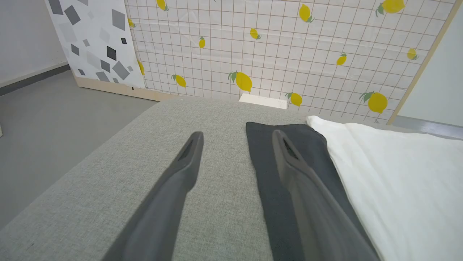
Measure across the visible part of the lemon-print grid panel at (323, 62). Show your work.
Real size ≈ 124.1 cm
Opposite edges: (141, 62), (422, 62)
Size in the image = 422 − 141 = 281 px
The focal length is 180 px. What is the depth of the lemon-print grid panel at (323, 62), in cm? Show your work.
Depth = focal length × real size ÷ size in the image = 180 × 124.1 ÷ 281 = 79.5 cm
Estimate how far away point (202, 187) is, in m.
0.198
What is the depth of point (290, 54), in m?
0.740
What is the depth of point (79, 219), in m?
0.170
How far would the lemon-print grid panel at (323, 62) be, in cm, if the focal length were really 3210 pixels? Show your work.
Depth = focal length × real size ÷ size in the image = 3210 × 124.1 ÷ 281 = 1417.7 cm
